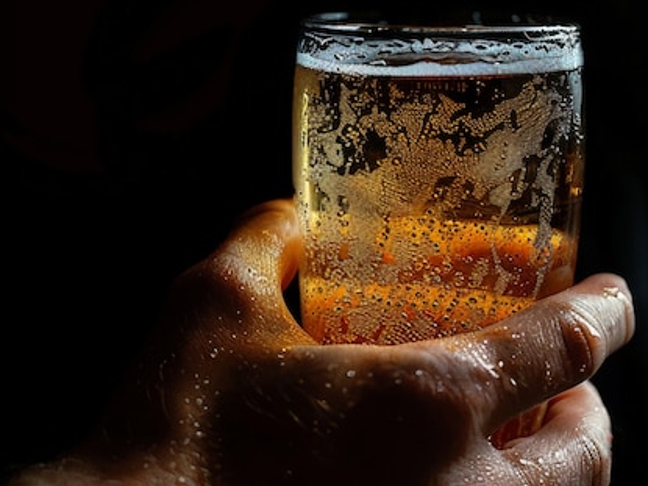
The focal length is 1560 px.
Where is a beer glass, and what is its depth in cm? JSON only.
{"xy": [434, 174], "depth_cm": 40.8}
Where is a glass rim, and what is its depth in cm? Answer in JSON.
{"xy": [437, 24], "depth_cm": 46.3}
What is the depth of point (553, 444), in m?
0.42
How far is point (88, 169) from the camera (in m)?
0.53
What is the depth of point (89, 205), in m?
0.53
